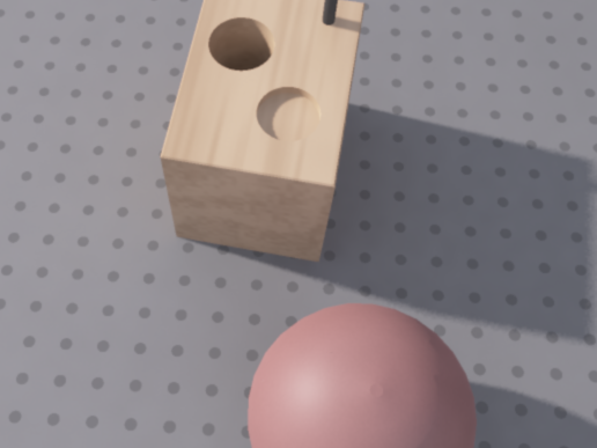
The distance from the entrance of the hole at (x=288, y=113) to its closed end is 0.3 cm.
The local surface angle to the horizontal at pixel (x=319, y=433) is 35°.
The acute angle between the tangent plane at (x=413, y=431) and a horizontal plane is 23°.
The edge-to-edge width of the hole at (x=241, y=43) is 2.2 cm.
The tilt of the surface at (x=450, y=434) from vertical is 48°.
